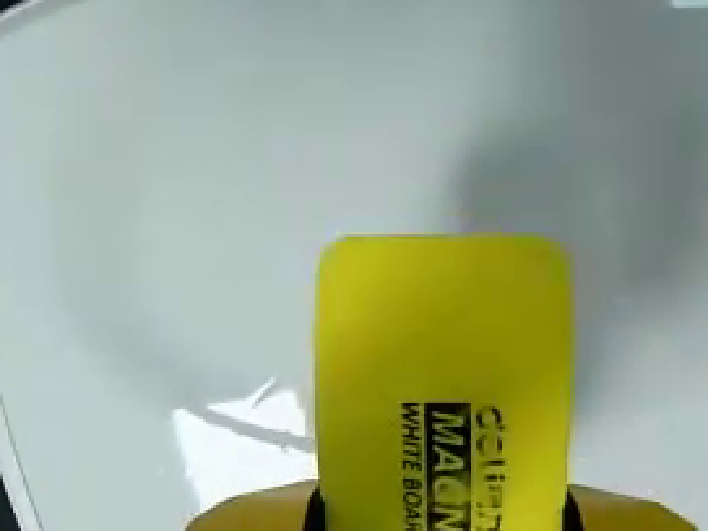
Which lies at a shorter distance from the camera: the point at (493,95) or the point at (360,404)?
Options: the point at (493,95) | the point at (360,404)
the point at (360,404)
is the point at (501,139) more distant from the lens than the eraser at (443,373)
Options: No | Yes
Yes
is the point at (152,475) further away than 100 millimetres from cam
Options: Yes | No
Yes
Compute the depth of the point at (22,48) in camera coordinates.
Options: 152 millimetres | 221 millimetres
221 millimetres
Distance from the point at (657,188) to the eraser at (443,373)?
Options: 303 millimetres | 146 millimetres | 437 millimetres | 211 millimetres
146 millimetres
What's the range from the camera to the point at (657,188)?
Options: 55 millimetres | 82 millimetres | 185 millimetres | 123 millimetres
185 millimetres
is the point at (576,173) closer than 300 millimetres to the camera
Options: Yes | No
Yes
